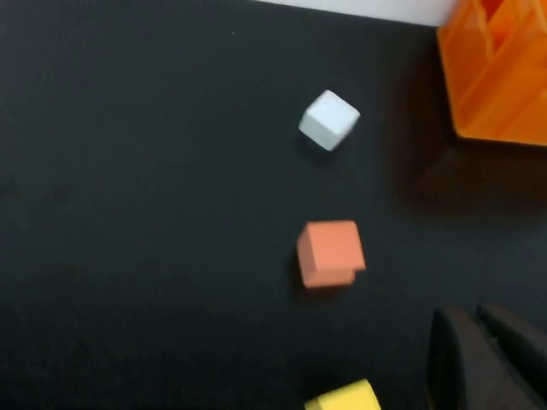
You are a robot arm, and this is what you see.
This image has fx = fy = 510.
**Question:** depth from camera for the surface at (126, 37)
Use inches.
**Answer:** 19.3 in

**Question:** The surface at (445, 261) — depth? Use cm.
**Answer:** 43.0 cm

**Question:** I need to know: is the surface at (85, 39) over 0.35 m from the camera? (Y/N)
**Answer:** Y

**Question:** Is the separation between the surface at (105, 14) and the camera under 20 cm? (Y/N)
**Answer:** N

